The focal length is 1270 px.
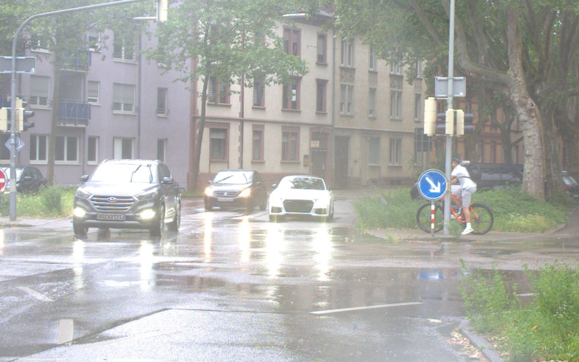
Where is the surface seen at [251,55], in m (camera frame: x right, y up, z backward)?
(-1.87, 6.04, -61.90)

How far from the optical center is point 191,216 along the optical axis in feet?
98.3

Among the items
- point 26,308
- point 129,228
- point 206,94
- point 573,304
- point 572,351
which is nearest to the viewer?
point 572,351

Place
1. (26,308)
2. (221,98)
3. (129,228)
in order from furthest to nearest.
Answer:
(221,98) → (26,308) → (129,228)

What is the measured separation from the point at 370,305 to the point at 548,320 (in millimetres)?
16926

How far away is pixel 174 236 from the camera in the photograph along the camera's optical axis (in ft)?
88.5

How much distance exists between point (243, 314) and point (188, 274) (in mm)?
4238

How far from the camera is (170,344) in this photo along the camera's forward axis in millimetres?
10125

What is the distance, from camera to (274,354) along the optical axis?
9919mm

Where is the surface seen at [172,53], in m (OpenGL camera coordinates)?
(-6.03, 6.50, -65.42)

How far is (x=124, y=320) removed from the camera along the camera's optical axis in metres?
11.7

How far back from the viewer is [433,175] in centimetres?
2771

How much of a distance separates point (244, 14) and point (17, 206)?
29694mm

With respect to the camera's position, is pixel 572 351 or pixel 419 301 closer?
pixel 572 351

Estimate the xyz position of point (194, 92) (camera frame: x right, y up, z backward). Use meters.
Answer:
(-5.37, 5.01, -72.34)

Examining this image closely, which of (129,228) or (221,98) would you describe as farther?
(221,98)

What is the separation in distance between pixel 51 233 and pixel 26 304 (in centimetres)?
174

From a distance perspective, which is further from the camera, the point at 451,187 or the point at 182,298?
the point at 451,187

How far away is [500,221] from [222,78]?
46433 millimetres

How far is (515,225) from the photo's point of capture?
32.0 metres

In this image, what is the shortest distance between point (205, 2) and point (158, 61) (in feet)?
22.8

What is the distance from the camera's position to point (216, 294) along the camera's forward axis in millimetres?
13774

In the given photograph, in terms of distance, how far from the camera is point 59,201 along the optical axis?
116 feet
